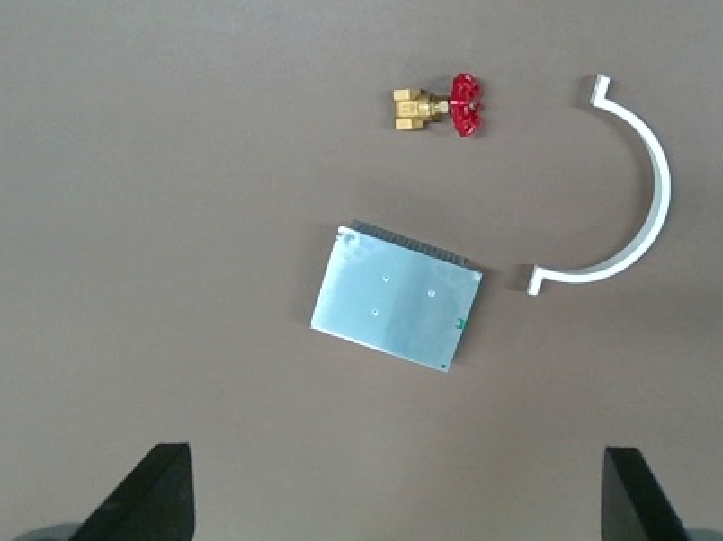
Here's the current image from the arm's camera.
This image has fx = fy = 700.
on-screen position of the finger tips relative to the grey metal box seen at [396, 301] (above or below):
below
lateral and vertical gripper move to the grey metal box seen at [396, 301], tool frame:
3 centimeters left; 5 centimeters down
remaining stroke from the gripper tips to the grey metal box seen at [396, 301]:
44 centimeters
